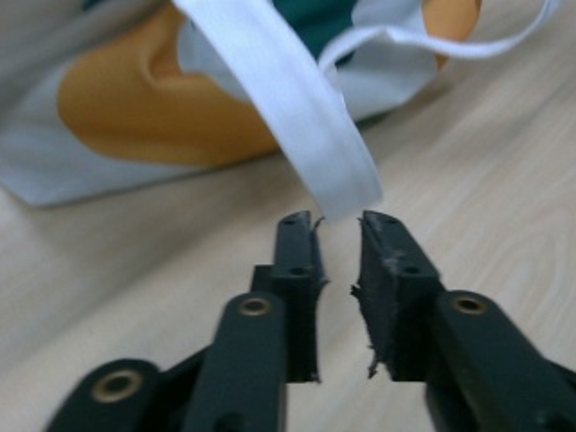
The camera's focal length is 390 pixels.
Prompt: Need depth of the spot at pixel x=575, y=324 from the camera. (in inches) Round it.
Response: 7

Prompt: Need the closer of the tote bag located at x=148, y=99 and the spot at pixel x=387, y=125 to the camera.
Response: tote bag located at x=148, y=99

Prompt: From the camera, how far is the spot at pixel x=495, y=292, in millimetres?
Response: 188

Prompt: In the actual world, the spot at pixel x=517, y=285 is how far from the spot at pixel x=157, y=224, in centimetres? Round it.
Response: 19

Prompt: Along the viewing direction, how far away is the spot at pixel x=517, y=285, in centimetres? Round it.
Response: 19

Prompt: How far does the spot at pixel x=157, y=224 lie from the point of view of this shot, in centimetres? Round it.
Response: 21

